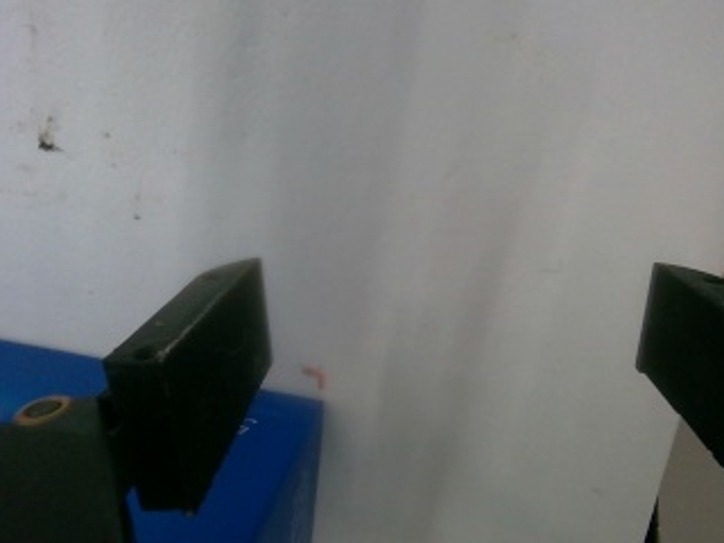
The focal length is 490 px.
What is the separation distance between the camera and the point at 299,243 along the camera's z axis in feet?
0.62

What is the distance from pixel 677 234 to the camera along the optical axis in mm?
167

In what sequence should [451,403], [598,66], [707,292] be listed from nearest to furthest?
[707,292] < [598,66] < [451,403]

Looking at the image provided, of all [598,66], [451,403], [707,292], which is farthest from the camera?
[451,403]

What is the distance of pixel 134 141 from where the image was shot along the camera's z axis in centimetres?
19.2

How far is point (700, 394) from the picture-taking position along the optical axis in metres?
0.08

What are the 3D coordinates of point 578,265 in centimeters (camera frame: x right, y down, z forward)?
(8.0, -0.2, 17.6)

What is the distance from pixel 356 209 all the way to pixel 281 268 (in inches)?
1.48

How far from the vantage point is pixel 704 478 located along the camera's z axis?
0.88 metres

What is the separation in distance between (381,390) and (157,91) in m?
0.14

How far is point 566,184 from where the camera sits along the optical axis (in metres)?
0.17

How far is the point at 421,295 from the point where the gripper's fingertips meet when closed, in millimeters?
75

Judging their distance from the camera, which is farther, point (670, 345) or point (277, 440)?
point (277, 440)

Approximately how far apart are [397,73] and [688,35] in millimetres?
98

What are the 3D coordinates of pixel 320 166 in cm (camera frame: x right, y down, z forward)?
(-1.5, -3.9, 18.2)

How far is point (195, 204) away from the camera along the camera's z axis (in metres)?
0.19

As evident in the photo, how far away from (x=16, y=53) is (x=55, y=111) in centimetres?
2.4

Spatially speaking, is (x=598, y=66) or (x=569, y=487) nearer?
(x=598, y=66)

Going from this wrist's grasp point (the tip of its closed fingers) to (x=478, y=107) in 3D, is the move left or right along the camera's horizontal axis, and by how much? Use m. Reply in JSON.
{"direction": "right", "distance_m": 0.021}

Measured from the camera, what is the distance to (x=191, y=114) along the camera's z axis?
0.19 metres

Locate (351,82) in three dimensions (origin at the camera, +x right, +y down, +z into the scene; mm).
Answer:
(-3, -66, 174)

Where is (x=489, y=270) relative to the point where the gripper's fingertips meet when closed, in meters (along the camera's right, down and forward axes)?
(0.028, -0.008, 0.069)

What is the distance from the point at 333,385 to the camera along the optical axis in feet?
0.66

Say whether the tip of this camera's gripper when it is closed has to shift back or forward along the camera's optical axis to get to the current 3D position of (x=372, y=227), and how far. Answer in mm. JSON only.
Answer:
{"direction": "forward", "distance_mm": 72}

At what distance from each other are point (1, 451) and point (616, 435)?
198 millimetres

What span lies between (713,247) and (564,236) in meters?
0.05

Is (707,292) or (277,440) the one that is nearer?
(707,292)
